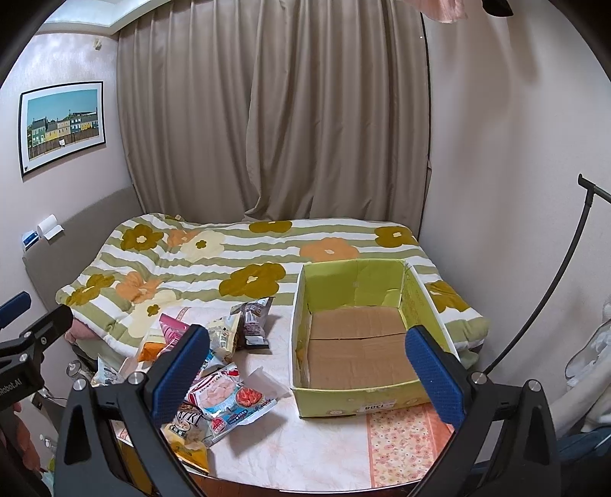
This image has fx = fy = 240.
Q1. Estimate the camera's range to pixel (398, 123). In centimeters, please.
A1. 122

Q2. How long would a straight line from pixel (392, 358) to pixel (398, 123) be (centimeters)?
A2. 139

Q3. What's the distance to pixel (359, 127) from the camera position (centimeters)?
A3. 125

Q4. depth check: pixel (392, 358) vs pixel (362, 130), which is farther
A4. pixel (362, 130)

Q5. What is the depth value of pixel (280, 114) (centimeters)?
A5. 120

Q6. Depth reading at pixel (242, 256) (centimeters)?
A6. 118

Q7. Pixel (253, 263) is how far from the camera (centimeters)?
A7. 112

